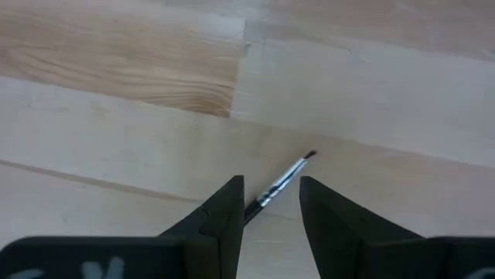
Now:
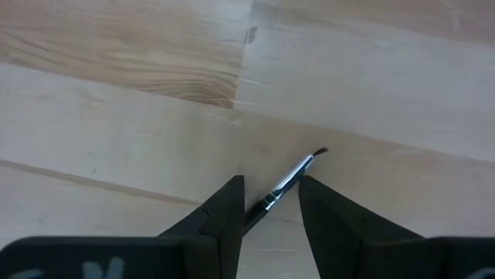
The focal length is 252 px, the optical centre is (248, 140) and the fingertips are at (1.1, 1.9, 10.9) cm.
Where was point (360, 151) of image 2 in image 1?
[347, 154]
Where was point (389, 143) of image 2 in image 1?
[376, 147]
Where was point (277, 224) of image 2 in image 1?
[272, 219]
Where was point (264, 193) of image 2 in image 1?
[260, 191]
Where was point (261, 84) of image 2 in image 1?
[255, 95]
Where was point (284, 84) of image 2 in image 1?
[274, 95]
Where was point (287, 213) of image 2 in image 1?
[282, 209]
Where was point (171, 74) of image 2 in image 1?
[174, 88]
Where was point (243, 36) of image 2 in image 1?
[237, 51]
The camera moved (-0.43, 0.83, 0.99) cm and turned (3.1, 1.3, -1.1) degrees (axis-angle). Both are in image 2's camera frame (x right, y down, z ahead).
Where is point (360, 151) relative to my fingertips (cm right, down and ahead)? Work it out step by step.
Same point in image 1: (347, 154)
Lens distortion: small
Corrected for the turn = (347, 154) rotated by (-3.1, -1.3, 1.1) degrees = (340, 169)
Disparity in x = 340 - 360 = -20 px
Pixels from centre = 340 - 248 = 92 px
Depth = (focal length * move right - pixels from centre * move ahead) / disparity = (252 * (-0.43) - 92 * 0.99) / (-20) = (-108.36 - 91.08) / (-20) = -199.44 / (-20) = 10.0 cm
Right of the camera = (x - centre x) * depth / focal length = (360 - 248) * 10.0 / 252 = 4.4 cm
Down from the camera = (y - centre y) * depth / focal length = (151 - 140) * 10.0 / 252 = 0.4 cm
Offset = (right, down, depth) - fingertips = (4.4, 0.4, 10.0) - (1.1, 1.9, 10.9) = (3.3, -1.5, -0.9) cm
If I closed now, would that point be between the fingertips? maybe
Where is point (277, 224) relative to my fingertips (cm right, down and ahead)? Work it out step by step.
Same point in image 1: (272, 219)
Lens distortion: small
Corrected for the turn = (272, 219) rotated by (-3.1, -1.3, 1.1) degrees = (265, 234)
Disparity in x = 265 - 277 = -12 px
Pixels from centre = 265 - 248 = 17 px
Depth = (focal length * move right - pixels from centre * move ahead) / disparity = (252 * (-0.43) - 17 * 0.99) / (-12) = (-108.36 - 16.83) / (-12) = -125.19 / (-12) = 10.4 cm
Right of the camera = (x - centre x) * depth / focal length = (277 - 248) * 10.4 / 252 = 1.2 cm
Down from the camera = (y - centre y) * depth / focal length = (224 - 140) * 10.4 / 252 = 3.5 cm
Offset = (right, down, depth) - fingertips = (1.2, 3.5, 10.4) - (1.1, 1.9, 10.9) = (0.1, 1.6, -0.5) cm
If I closed now, would that point be between the fingertips? maybe
